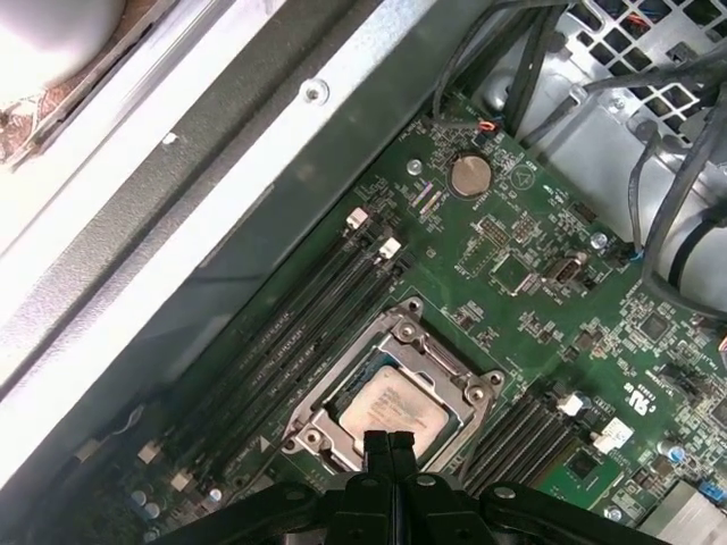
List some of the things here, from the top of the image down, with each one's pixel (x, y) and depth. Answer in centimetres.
black cable: [503, 40], 23.9 cm
black cable: [700, 68], 19.1 cm
black cable: [449, 69], 18.8 cm
black cable: [523, 86], 23.3 cm
black cable: [653, 142], 23.8 cm
black cable: [701, 150], 16.2 cm
black cable: [713, 217], 23.4 cm
green motherboard: [509, 267], 22.8 cm
metal CPU socket bracket: [398, 335], 22.2 cm
black RAM slot: [318, 350], 22.5 cm
silver computer processor: [390, 401], 21.9 cm
black RAM slot: [525, 442], 22.6 cm

